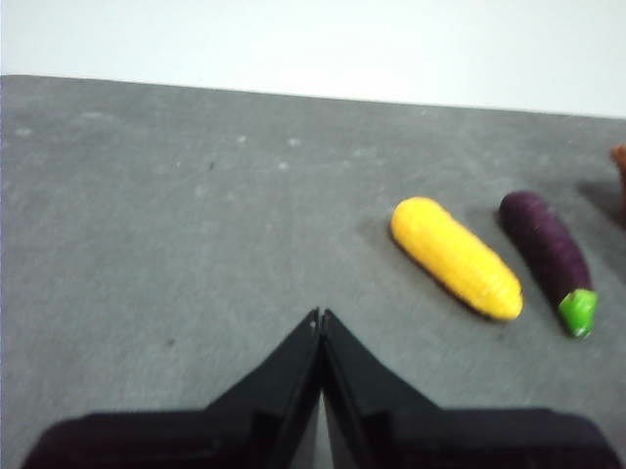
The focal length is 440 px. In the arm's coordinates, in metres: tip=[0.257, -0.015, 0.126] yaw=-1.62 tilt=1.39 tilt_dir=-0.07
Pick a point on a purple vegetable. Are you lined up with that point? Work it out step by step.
Purple vegetable: at (531, 222)
Where the gripper would land if lowered vertically: below the image
Error right in the image ≈ 0.193 m
Error up in the image ≈ 0.239 m
Image right, in the arm's axes = (cos(yaw), sin(yaw)) = (cos(-1.62), sin(-1.62)) = (-0.049, -0.999)
Image up, in the arm's axes = (-sin(yaw), cos(yaw)) = (0.999, -0.049)
Move = error right · image right + error up · image up = 0.193 · (-0.049, -0.999) + 0.239 · (0.999, -0.049) = (0.229, -0.205) m
Target = tip + move = (0.257, -0.015) + (0.229, -0.205) = (0.486, -0.220) m
Distance to move = √(0.229² + (-0.205)²) = 0.307 m
Lined up (within 0.02 m)? 0.307 ≥ 0.02, so no
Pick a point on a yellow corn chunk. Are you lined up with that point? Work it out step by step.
Yellow corn chunk: at (435, 239)
Where the gripper would land if lowered vertically: below the image
Error right in the image ≈ 0.098 m
Error up in the image ≈ 0.193 m
Image right, in the arm's axes = (cos(yaw), sin(yaw)) = (cos(-1.62), sin(-1.62)) = (-0.049, -0.999)
Image up, in the arm's axes = (-sin(yaw), cos(yaw)) = (0.999, -0.049)
Move = error right · image right + error up · image up = 0.098 · (-0.049, -0.999) + 0.193 · (0.999, -0.049) = (0.188, -0.107) m
Target = tip + move = (0.257, -0.015) + (0.188, -0.107) = (0.445, -0.122) m
Distance to move = √(0.188² + (-0.107)²) = 0.216 m
Lined up (within 0.02 m)? 0.216 ≥ 0.02, so no
